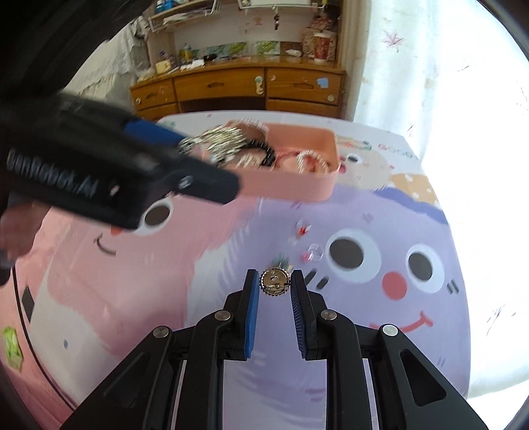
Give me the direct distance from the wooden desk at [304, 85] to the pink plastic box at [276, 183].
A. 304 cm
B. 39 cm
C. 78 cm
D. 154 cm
C
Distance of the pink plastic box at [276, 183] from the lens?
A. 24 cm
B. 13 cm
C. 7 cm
A
